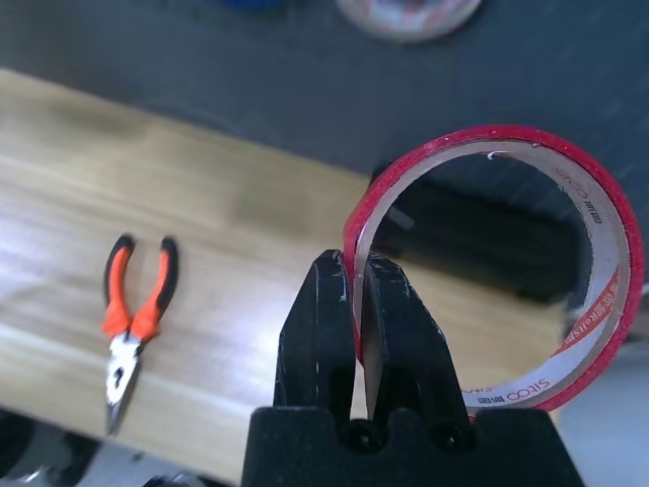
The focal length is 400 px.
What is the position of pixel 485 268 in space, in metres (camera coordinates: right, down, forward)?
(0.148, 0.021, 0.356)

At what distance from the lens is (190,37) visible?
0.31 m

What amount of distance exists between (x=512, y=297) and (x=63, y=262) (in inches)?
16.11

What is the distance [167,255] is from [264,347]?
4.61 inches

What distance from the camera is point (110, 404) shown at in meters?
0.31

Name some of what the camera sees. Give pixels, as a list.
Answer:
- red tape ring [598, 264]

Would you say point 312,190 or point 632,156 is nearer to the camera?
point 632,156

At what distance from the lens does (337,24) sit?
26.5 cm

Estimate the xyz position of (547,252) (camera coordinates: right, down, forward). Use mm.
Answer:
(204, 7, 356)

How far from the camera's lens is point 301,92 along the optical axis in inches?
13.01

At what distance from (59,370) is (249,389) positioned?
0.15 metres

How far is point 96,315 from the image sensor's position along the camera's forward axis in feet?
1.11

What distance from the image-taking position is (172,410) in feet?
1.02

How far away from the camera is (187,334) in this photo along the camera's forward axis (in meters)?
0.34

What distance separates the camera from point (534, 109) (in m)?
0.28

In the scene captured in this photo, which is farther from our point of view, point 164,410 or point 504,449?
point 164,410

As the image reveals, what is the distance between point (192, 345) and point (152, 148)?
210 mm

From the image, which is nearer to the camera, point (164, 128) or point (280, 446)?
point (280, 446)
